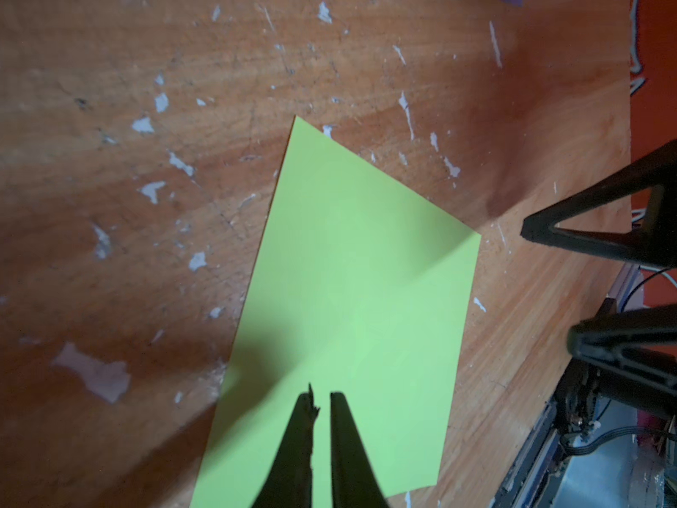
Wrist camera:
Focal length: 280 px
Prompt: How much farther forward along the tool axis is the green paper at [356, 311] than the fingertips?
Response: 4.0 cm

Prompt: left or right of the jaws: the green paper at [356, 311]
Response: Right

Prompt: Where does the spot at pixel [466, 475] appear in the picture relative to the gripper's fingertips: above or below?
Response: Below

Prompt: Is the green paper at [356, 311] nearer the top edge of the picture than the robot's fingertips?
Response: Yes

